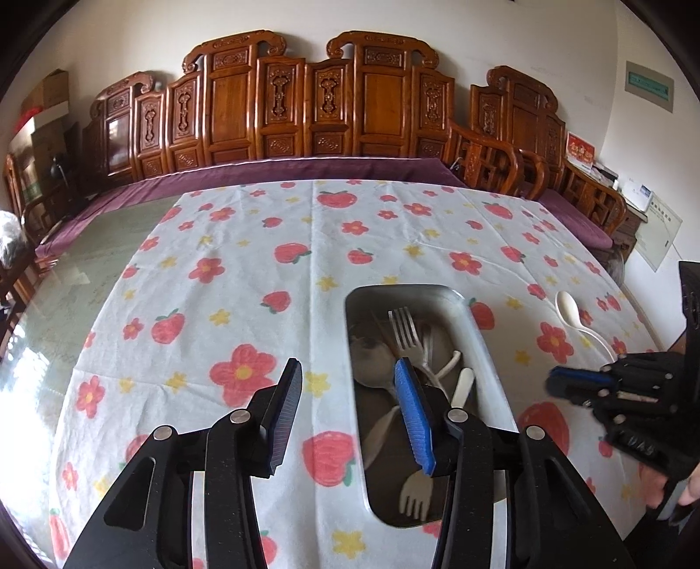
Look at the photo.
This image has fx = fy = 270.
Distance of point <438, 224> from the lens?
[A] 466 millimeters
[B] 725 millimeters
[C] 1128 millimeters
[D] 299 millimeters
A

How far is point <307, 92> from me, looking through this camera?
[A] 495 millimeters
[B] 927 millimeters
B

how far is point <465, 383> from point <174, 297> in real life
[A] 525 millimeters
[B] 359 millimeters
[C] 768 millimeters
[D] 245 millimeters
B

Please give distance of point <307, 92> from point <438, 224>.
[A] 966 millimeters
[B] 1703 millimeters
A

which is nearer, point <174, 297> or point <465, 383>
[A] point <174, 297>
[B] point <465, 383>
B

